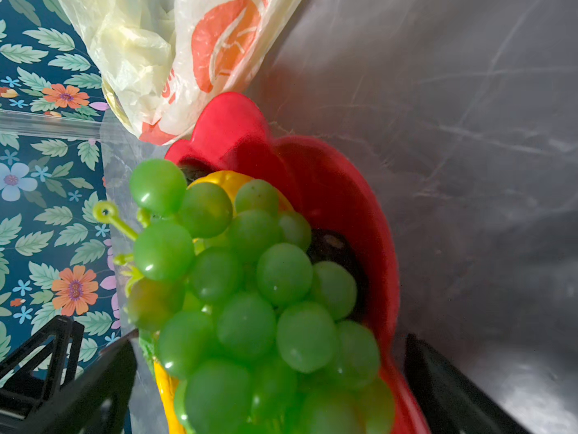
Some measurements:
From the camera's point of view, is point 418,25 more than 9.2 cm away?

Yes

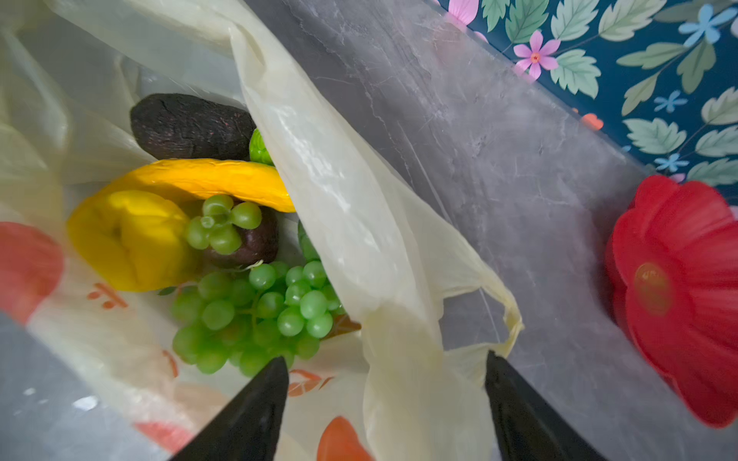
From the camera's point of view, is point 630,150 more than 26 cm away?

Yes

